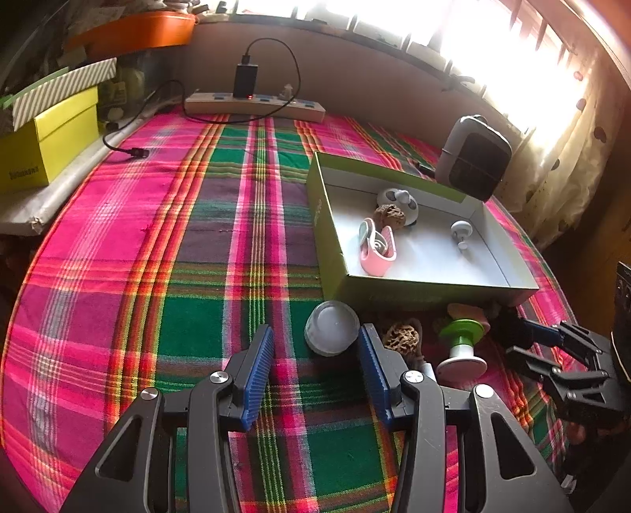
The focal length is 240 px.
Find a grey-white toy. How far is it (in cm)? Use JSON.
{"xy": [398, 199], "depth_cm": 22.0}
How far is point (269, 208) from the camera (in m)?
0.193
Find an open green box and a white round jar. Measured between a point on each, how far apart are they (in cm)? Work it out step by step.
Open green box: pixel (333, 272), depth ≈ 13.9 cm
White round jar: pixel (331, 334), depth ≈ 11.9 cm
Offset in the image plane ≈ 3.1 cm
Depth offset = 13.9 - 11.9 = 2.0 cm
Distance = √(offset in the image plane² + depth offset²) = √(3.1² + 2.0²) = 3.7 cm
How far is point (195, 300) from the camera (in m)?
0.128
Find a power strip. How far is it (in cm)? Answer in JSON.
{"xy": [256, 105], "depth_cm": 33.8}
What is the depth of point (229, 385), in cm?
7.3
